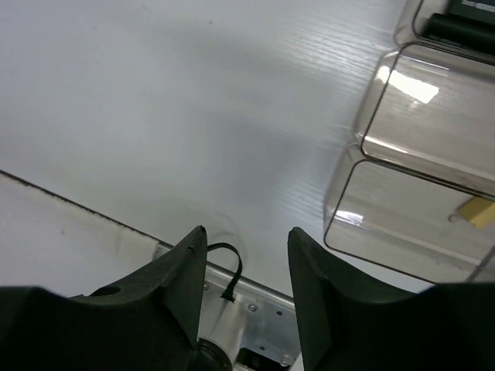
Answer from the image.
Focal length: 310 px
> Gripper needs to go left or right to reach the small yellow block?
right
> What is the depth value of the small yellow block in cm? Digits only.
25.2
